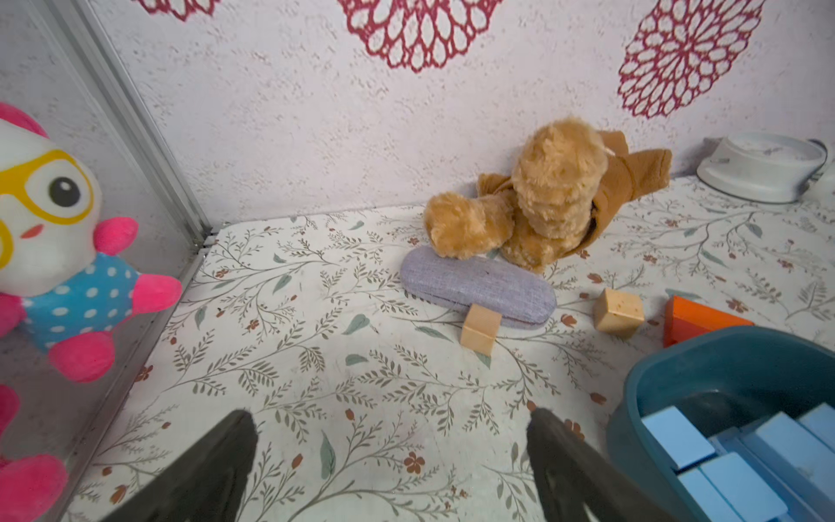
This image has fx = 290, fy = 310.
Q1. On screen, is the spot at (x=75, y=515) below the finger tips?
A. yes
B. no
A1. A

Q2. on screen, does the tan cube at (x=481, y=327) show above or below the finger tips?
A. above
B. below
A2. A

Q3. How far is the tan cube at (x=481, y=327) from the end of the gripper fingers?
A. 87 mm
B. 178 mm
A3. B

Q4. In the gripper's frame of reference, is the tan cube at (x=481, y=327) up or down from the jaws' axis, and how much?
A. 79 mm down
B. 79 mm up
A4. A

